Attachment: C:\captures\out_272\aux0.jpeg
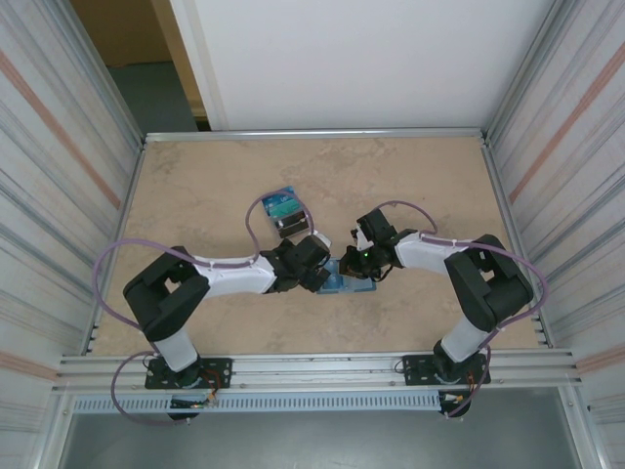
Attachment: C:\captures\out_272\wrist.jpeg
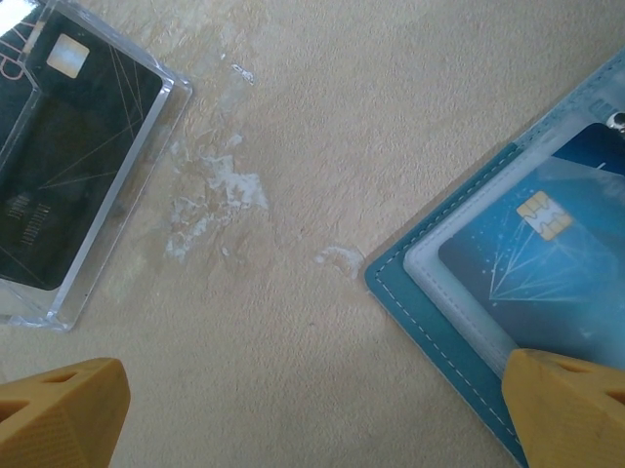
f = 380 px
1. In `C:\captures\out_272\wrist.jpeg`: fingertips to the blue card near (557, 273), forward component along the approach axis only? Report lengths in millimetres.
11 mm
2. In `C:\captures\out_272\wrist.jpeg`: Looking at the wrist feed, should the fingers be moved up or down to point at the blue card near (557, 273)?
up
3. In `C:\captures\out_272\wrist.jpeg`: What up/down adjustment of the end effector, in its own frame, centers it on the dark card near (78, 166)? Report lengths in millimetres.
up: 36 mm
